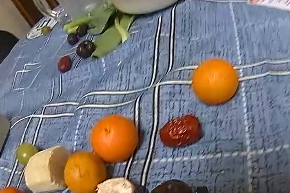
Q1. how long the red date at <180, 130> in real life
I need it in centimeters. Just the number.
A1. 3.0

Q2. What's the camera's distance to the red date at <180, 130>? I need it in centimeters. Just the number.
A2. 16.8

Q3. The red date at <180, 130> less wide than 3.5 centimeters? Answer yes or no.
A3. Yes.

